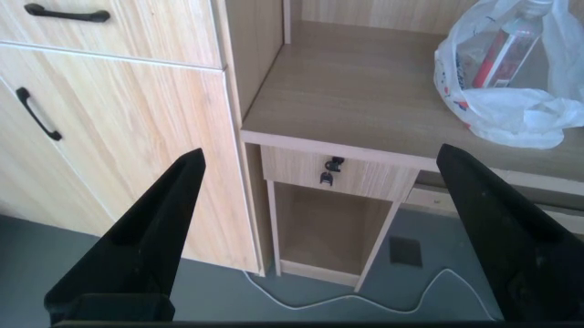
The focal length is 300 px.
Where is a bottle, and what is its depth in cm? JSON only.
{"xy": [520, 32], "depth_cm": 45.2}
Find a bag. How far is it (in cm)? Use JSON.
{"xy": [516, 117], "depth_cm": 45.2}
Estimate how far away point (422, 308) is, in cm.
98.0
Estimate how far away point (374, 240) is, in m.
0.808
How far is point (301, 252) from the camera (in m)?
0.936
